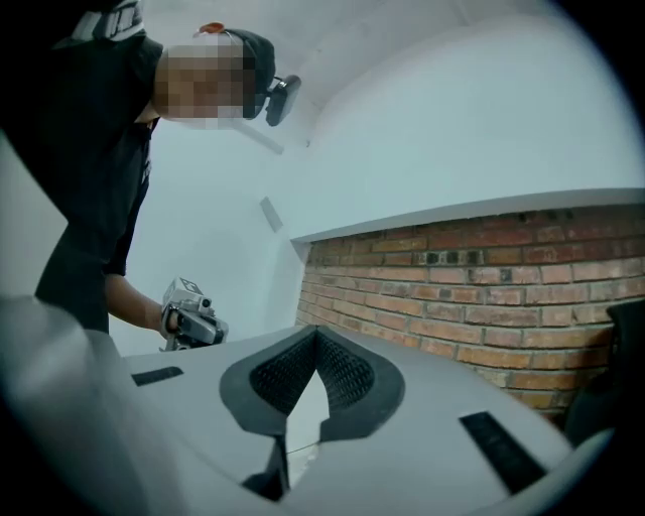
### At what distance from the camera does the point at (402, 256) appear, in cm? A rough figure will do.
approx. 55 centimetres

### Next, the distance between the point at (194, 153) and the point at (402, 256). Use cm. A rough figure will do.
approx. 133 centimetres

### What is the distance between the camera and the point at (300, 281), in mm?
approx. 992 millimetres

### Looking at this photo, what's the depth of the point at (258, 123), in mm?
approx. 956 millimetres

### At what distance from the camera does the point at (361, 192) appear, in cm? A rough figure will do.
approx. 60 centimetres

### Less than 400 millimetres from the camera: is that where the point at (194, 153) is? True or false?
false

